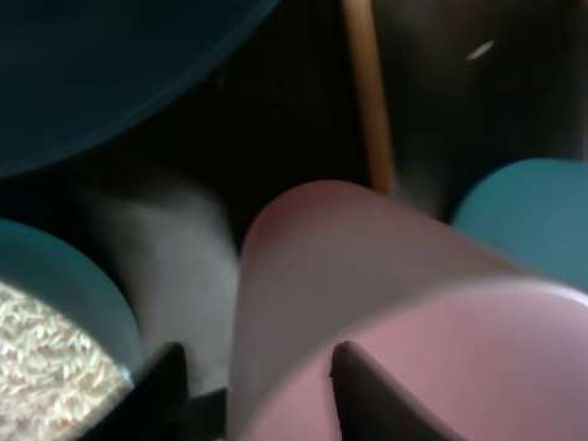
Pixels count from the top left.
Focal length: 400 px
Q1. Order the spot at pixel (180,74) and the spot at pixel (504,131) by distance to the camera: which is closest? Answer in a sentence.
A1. The spot at pixel (180,74) sits closer.

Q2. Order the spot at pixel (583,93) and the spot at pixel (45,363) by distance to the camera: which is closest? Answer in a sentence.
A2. The spot at pixel (45,363) sits closer.

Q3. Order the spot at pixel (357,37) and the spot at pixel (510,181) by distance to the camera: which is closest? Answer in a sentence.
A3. The spot at pixel (357,37) sits closer.

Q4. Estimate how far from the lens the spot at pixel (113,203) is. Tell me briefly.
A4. Approximately 4.9 inches.

